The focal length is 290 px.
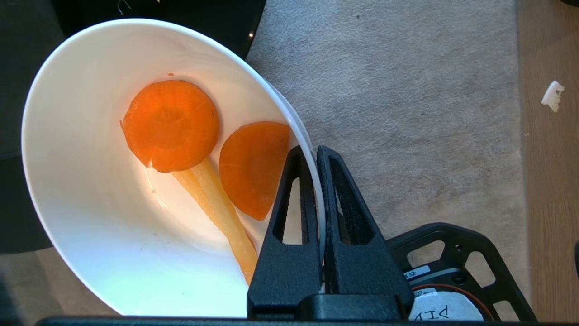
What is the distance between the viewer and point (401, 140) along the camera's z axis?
75.3 centimetres

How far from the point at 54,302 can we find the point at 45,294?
39 millimetres

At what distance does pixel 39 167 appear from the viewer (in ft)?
0.37

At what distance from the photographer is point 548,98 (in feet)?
2.29

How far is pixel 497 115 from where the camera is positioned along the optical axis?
717mm

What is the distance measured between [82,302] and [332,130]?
1033 millimetres

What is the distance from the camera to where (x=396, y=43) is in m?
0.69

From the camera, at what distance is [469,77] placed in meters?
0.70

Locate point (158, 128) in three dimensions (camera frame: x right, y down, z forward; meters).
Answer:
(-0.059, -0.015, 0.129)

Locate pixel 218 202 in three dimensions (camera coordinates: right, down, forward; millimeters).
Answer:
(-34, 18, 136)

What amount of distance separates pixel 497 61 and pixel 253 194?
79.2 centimetres

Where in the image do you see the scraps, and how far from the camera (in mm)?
(172, 125), 129 mm

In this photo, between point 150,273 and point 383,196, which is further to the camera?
point 383,196

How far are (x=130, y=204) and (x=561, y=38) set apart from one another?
92.5 centimetres

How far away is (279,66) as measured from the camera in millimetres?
729

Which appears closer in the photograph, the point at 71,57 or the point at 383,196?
the point at 71,57

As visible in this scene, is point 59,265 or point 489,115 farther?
point 59,265

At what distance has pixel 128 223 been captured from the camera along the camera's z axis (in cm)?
14.4

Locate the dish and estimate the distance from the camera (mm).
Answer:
[90, 217], 131 mm
